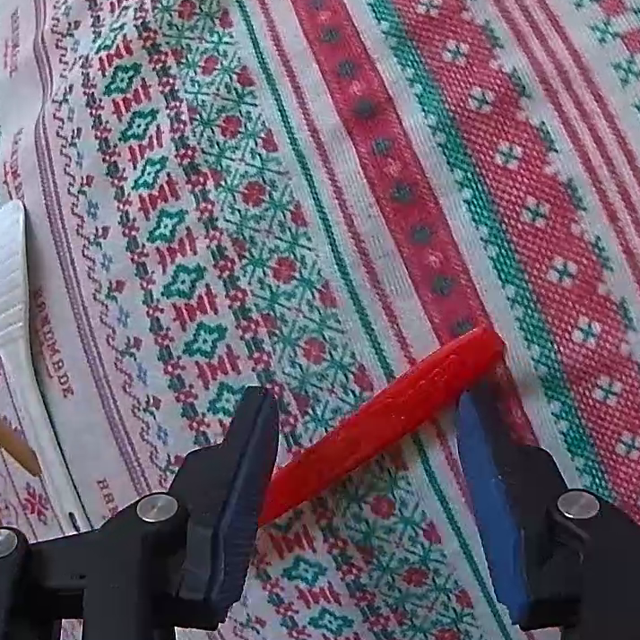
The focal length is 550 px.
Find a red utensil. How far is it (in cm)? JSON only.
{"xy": [388, 428], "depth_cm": 12.3}
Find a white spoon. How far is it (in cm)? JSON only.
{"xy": [4, 276], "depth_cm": 17.8}
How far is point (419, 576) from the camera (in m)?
0.126
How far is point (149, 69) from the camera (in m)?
0.158
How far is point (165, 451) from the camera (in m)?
0.152
